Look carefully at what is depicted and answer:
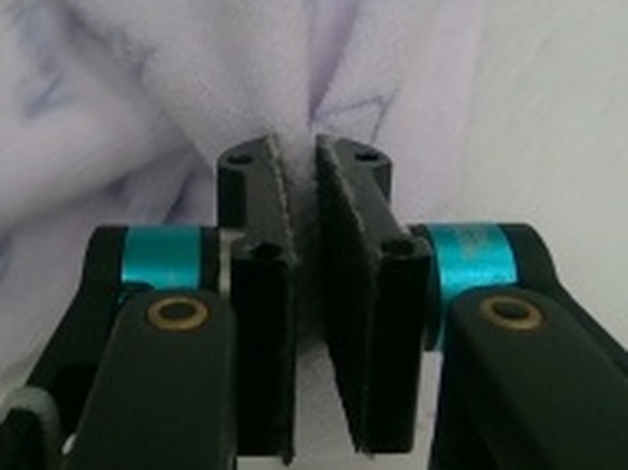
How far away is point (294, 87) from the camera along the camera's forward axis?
0.408 feet

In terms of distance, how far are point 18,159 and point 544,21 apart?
132mm

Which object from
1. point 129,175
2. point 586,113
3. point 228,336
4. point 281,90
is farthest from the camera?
point 586,113

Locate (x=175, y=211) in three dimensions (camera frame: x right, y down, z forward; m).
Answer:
(-0.031, -0.005, 0.155)

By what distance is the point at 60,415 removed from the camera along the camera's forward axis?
0.220 feet

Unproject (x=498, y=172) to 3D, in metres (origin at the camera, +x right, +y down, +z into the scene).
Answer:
(0.041, -0.014, 0.166)

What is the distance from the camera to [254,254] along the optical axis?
0.081 meters

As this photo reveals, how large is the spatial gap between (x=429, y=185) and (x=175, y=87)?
2.34 inches

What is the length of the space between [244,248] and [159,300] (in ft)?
0.046

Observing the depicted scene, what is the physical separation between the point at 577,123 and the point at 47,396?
0.143 metres

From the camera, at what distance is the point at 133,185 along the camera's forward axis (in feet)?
0.484

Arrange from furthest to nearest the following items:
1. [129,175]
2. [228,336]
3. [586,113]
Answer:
[586,113] → [129,175] → [228,336]

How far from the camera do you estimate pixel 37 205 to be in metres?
0.132

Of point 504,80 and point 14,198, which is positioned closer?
point 14,198

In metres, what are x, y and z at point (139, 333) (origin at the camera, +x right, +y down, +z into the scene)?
(-0.016, 0.009, 0.065)

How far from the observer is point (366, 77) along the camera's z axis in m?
0.140

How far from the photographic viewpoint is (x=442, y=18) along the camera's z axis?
0.579 feet

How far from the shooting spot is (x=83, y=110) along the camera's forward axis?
0.445ft

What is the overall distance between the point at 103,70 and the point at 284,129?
1.73 inches

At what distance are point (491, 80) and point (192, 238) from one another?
0.377 ft

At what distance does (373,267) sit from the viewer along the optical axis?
80 mm

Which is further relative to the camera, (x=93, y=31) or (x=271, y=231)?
(x=93, y=31)

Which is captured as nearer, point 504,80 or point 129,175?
point 129,175
